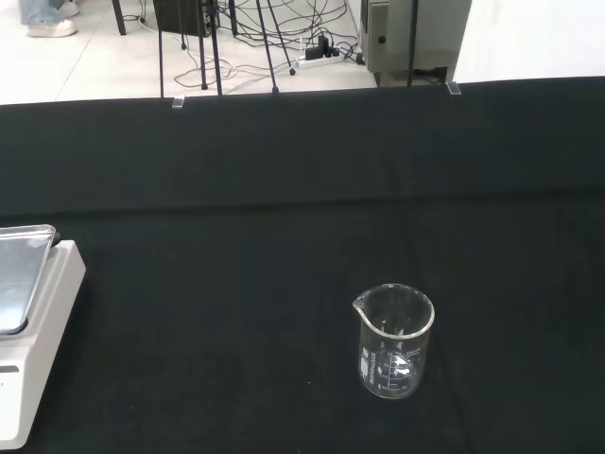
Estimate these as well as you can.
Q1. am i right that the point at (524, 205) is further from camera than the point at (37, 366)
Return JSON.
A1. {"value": true}

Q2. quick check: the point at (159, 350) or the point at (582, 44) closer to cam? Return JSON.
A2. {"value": "point at (159, 350)"}

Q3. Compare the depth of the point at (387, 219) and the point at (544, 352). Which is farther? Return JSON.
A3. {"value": "point at (387, 219)"}

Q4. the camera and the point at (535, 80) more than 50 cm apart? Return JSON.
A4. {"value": true}

